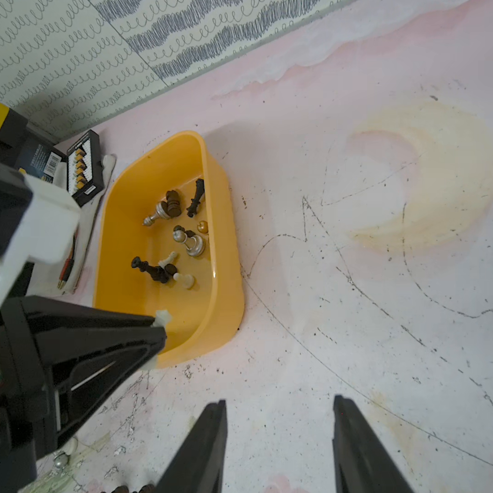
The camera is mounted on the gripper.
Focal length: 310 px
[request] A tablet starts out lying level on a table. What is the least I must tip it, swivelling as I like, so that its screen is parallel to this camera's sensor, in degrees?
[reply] 40°
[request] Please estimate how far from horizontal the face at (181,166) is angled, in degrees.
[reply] 82°
